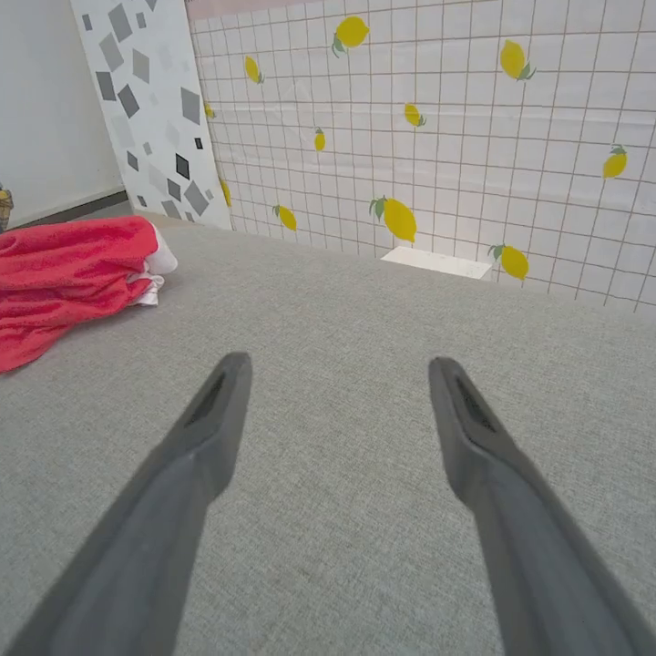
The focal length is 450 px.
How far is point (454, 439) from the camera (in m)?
0.088
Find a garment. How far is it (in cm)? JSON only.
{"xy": [56, 277], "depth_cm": 34.4}
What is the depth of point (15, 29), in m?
1.544
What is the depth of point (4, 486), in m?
0.250
